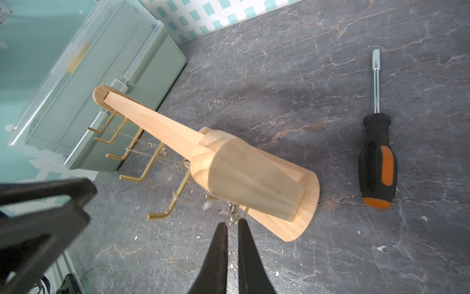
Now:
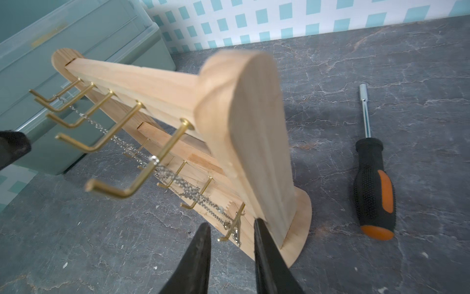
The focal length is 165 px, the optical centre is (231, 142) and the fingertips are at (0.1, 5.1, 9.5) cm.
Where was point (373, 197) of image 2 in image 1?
[374, 173]
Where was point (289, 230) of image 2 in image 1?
[299, 206]
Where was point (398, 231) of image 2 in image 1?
[401, 199]
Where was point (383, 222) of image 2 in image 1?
[381, 194]
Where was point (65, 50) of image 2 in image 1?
[100, 87]
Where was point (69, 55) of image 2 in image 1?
[104, 91]
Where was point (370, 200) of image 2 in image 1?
[371, 175]
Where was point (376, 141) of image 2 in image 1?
[383, 116]
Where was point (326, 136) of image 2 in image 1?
[335, 113]
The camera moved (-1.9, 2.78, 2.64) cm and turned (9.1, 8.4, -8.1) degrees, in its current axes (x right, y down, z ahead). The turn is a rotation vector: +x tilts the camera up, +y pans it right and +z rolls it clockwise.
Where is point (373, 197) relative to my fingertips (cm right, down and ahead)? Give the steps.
Same point in image 1: (374, 173)
Lens distortion: small
With the camera's turn undone = (374, 173) rotated by (-9.1, -8.4, 8.1) degrees = (335, 214)
Shift in x = 335 - 373 = -38 px
Pixels from centre = 335 - 231 = 104 px
Depth = (focal length * move right - pixels from centre * move ahead) / shift = (165 * (-1.9) - 104 * 2.64) / (-38) = (-313.5 - 274.56) / (-38) = -588.06 / (-38) = 15.5 cm
Right of the camera ~ 13.5 cm
Down from the camera ~ 4.9 cm
From the fingertips = (right, down, depth) - fingertips = (13.5, 4.9, 15.5) - (0.1, 5.1, 9.5) = (13.4, -0.2, 6.0) cm
If I closed now, would that point be between the fingertips? no
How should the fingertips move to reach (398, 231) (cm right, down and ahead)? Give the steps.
Same point in image 1: (401, 199)
Lens distortion: small
With the camera's turn undone = (401, 199) rotated by (-9.1, -8.4, 8.1) degrees = (357, 242)
Shift in x = 357 - 398 = -41 px
Pixels from centre = 357 - 231 = 126 px
Depth = (focal length * move right - pixels from centre * move ahead) / shift = (165 * (-1.9) - 126 * 2.64) / (-41) = (-313.5 - 332.64) / (-41) = -646.14 / (-41) = 15.8 cm
Right of the camera ~ 16.2 cm
Down from the camera ~ 8.1 cm
From the fingertips = (right, down, depth) - fingertips = (16.2, 8.1, 15.8) - (0.1, 5.1, 9.5) = (16.1, 3.0, 6.3) cm
If I closed now, would that point be between the fingertips? no
